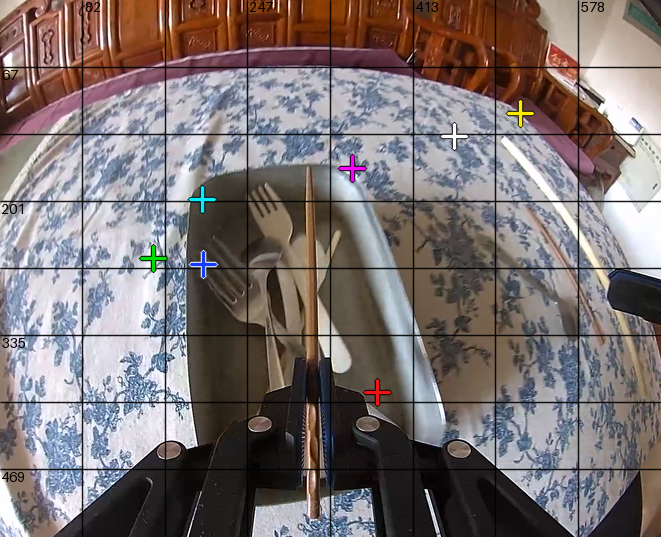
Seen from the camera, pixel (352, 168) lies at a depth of thirty centimetres.
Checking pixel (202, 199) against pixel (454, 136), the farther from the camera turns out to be pixel (454, 136).
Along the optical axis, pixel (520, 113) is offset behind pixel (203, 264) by thirty-nine centimetres.
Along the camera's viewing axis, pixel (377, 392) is eighteen centimetres out.
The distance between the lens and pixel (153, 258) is twenty-one centimetres.
